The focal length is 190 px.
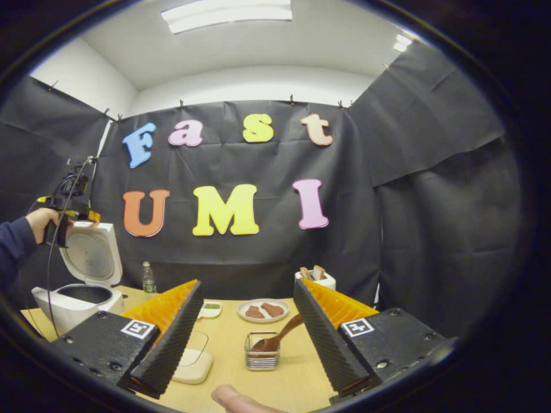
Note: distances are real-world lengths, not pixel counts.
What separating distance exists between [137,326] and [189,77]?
2.90 meters

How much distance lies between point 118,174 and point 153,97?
1.61m

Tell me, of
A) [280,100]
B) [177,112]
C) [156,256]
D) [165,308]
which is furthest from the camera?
[280,100]

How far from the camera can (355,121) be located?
51.01 inches

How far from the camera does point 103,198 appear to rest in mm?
794

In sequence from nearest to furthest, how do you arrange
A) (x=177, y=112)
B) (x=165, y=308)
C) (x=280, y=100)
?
(x=165, y=308) < (x=177, y=112) < (x=280, y=100)

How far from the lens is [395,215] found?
3.001 feet

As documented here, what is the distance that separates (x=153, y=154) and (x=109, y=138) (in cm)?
48.9

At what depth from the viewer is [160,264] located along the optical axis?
83.0 centimetres

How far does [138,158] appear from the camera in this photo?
3.083ft

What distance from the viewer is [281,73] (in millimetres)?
1847

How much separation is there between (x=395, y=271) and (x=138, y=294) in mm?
1429

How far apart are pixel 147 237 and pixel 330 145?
137.8cm

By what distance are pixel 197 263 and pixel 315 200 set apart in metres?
0.77

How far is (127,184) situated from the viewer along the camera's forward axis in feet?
2.92

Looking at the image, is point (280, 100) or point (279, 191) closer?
point (279, 191)

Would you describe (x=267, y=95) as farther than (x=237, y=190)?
Yes

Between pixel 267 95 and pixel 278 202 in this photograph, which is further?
pixel 267 95

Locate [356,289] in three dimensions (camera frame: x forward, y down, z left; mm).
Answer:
(947, 569, -526)

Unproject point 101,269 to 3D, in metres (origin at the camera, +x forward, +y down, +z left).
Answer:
(0.359, 0.241, 0.560)

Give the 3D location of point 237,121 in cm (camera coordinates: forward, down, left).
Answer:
(117.4, -69.8, 24.6)

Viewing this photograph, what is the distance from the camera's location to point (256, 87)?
5.531 feet

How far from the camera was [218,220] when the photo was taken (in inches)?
38.58
